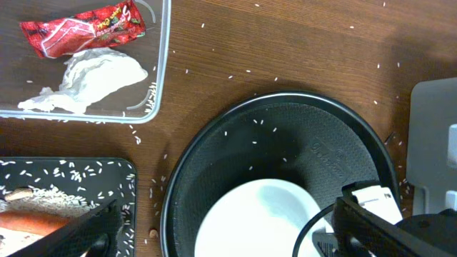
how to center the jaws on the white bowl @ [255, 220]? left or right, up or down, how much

Right: 4cm, then down: 19cm

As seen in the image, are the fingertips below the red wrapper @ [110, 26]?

Yes

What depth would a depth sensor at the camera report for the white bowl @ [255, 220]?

33cm

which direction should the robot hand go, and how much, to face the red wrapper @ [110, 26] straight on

Left: 15cm, then up: 6cm

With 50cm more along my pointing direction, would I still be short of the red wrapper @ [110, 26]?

No

